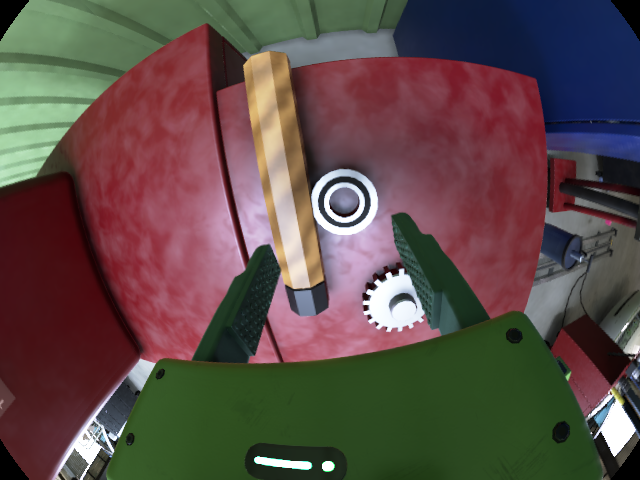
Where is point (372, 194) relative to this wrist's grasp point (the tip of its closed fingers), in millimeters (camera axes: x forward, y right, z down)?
(88, 48, -49)

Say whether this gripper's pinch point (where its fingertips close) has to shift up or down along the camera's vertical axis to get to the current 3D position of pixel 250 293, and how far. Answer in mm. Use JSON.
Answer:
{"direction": "down", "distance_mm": 25}

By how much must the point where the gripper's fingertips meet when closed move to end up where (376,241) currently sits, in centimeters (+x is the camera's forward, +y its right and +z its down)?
(12.8, 6.1, 0.1)

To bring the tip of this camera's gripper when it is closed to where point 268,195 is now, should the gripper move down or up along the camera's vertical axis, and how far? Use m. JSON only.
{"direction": "up", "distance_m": 0.046}

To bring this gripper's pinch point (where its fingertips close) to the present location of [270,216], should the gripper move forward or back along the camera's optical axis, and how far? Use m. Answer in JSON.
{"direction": "forward", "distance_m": 0.089}

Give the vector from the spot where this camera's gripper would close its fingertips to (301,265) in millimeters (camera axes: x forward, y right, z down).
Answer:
(94, -28, 27)

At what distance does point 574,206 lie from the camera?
741 millimetres

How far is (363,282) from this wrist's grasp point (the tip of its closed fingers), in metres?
0.17

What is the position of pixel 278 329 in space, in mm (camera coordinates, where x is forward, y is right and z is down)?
(335, -65, 141)

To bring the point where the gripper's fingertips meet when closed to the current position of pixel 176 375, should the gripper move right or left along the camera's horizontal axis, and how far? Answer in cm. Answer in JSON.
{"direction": "left", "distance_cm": 5.0}

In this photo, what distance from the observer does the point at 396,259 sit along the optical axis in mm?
280

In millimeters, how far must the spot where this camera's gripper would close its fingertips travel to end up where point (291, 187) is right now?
92

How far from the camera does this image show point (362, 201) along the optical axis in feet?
0.78

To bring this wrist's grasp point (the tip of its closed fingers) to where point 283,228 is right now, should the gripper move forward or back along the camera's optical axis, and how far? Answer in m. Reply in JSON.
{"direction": "forward", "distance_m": 0.081}

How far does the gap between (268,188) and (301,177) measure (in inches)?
1.37

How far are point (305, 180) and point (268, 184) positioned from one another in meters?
0.04

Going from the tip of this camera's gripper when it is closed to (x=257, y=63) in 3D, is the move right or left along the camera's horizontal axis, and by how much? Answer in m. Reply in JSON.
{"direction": "left", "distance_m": 0.070}

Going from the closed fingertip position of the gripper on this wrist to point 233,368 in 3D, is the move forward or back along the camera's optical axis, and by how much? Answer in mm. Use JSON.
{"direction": "back", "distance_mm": 97}

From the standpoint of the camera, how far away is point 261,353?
1.134ft

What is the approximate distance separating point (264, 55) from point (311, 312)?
287 millimetres
